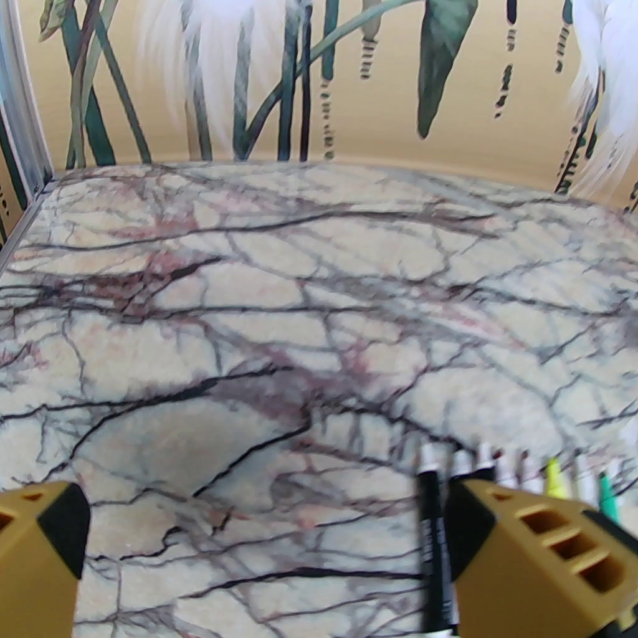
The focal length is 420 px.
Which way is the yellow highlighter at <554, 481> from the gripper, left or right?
Right
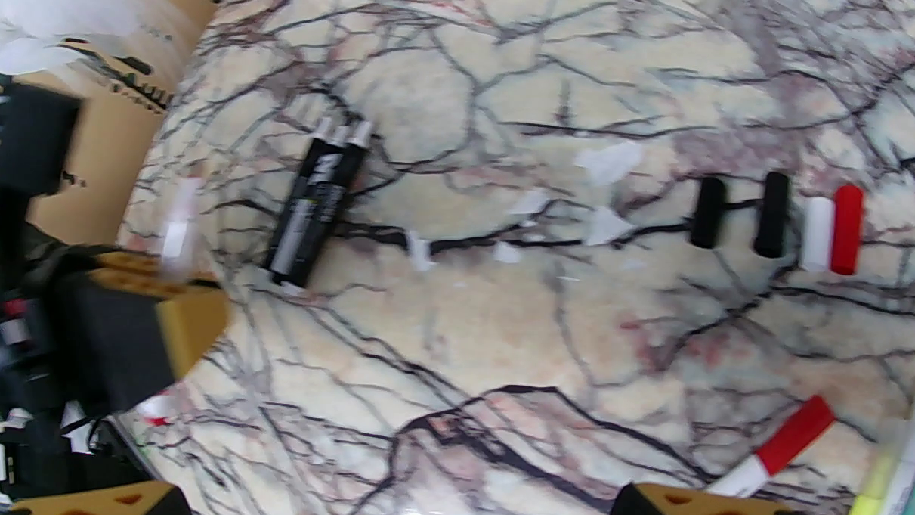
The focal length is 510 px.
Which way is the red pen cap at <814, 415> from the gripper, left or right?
Right
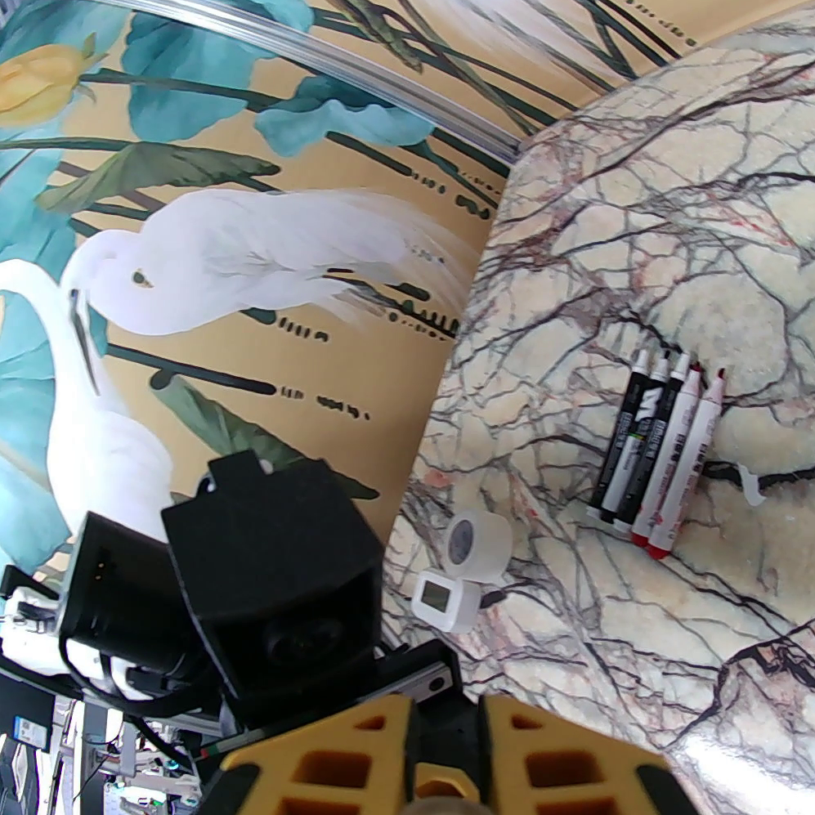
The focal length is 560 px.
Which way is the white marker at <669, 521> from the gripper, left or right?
Right
